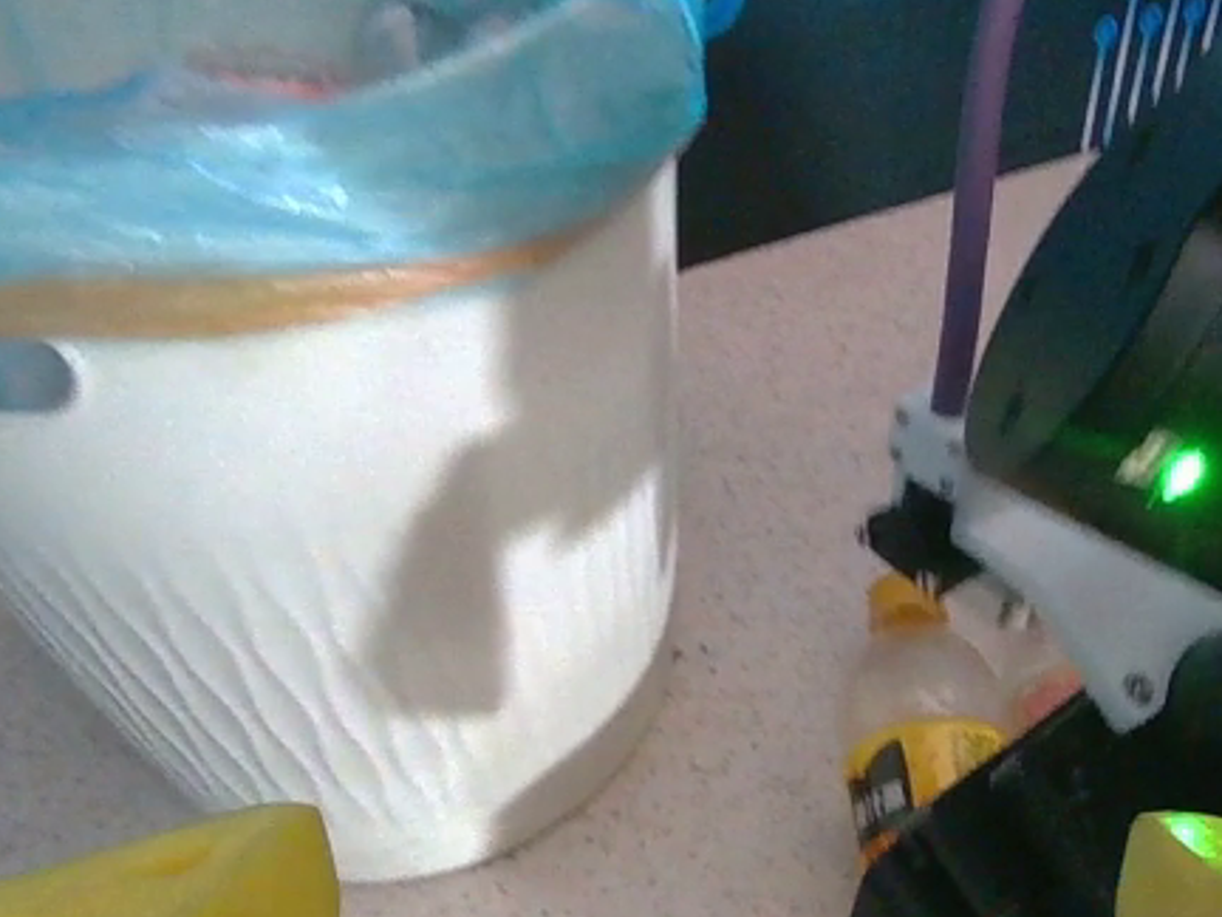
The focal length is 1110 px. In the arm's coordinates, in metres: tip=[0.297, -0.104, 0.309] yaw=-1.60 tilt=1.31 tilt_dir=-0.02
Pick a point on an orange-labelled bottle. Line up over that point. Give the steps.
Orange-labelled bottle: pixel (920, 740)
Going straight down, the gripper lands: below the image
Error right in the image ≈ 0.060 m
Error up in the image ≈ 0.168 m
Image right, in the arm's axes = (cos(yaw), sin(yaw)) = (cos(-1.60), sin(-1.60)) = (-0.029, -1.000)
Image up, in the arm's axes = (-sin(yaw), cos(yaw)) = (1.000, -0.029)
Move = error right * image right + error up * image up = 0.060 * (-0.029, -1.000) + 0.168 * (1.000, -0.029) = (0.166, -0.065) m
Goal = tip + move = (0.297, -0.104) + (0.166, -0.065) = (0.463, -0.169) m
Distance to move = sqrt(0.166^2 + (-0.065)^2) = 0.178 m
Already lined up (within 0.02 m)? 0.178 >= 0.02, so no
